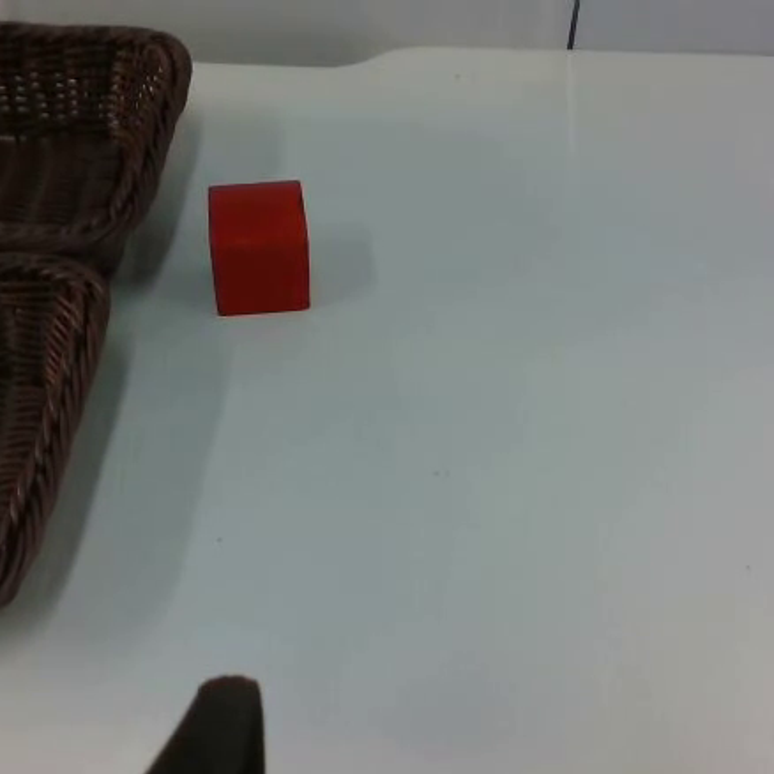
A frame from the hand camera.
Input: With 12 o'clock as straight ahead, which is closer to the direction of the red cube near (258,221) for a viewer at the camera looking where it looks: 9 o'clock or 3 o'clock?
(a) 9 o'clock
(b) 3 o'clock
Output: a
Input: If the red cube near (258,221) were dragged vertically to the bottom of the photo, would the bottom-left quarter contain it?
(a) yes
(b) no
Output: a
